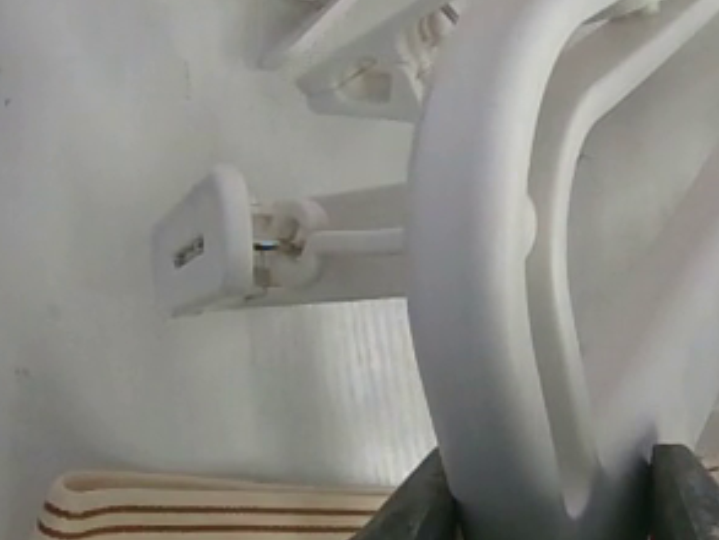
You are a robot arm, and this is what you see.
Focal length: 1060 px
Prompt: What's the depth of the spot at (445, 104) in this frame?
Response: around 11.1 centimetres

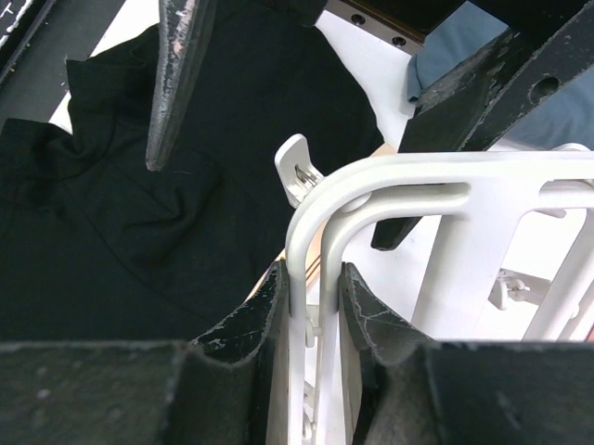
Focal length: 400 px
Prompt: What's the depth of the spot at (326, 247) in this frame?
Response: around 12.9 centimetres

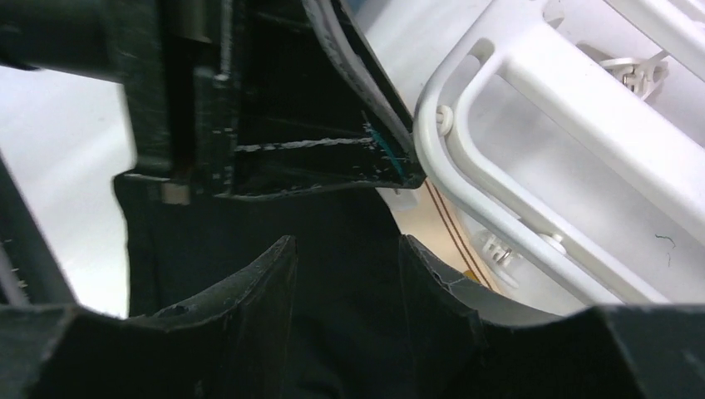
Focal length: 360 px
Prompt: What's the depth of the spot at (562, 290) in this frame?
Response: around 20.2 centimetres

